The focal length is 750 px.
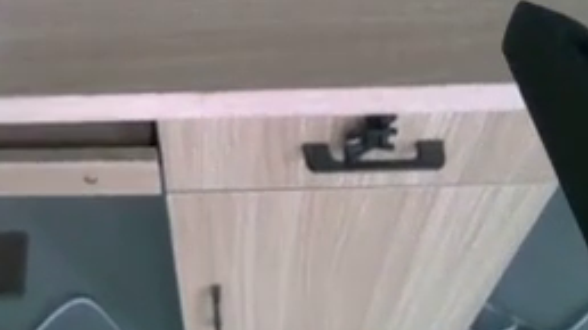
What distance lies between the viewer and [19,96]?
44.4 centimetres

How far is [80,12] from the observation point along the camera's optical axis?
0.48 meters

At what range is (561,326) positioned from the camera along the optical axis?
125.1 centimetres

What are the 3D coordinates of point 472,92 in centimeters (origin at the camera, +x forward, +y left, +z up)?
(50.3, -11.2, 4.9)

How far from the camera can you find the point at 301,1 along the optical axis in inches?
20.10

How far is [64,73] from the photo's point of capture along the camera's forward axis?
17.95 inches

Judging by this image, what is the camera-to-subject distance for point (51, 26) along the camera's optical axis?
1.555ft

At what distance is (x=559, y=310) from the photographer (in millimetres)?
1265

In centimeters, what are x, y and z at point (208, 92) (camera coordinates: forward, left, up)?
(46.2, 5.3, 4.6)

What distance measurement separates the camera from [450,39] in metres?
0.51

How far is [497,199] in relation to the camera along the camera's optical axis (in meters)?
0.68

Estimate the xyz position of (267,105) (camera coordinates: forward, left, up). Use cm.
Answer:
(47.8, 1.7, 3.8)
